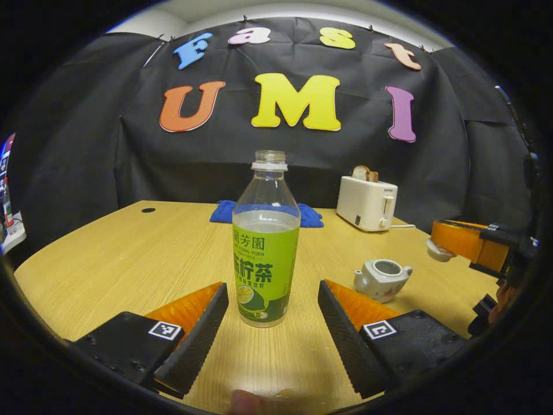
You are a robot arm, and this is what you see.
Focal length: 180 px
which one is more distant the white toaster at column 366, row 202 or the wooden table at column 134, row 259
white toaster
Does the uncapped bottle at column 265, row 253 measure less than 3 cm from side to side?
no
